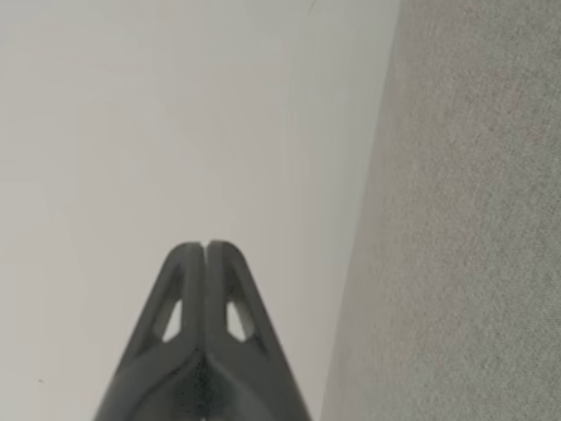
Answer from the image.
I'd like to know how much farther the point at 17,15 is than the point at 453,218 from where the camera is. It's 26.5cm deeper.
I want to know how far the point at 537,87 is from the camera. 22.1cm, roughly.
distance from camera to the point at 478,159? Its depth is about 26.2cm.
